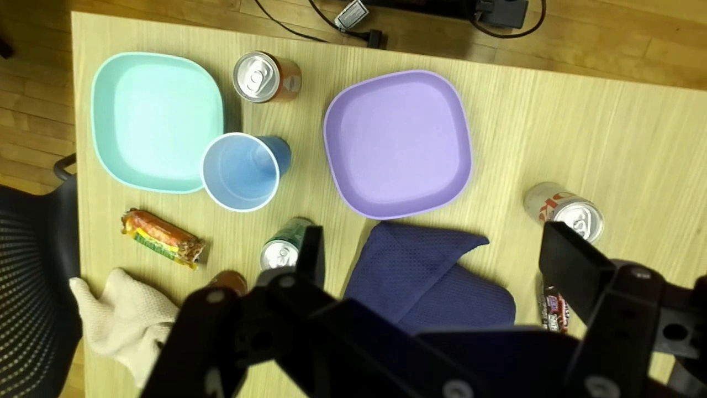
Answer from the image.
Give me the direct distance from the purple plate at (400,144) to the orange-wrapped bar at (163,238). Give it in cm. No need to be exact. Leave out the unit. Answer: 37
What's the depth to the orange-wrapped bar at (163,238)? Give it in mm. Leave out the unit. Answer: 586
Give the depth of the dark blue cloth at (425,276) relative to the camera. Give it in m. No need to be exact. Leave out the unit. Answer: 0.54
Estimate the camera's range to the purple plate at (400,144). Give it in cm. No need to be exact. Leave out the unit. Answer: 55
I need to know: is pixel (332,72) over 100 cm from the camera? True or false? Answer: false
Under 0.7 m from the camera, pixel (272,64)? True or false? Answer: true
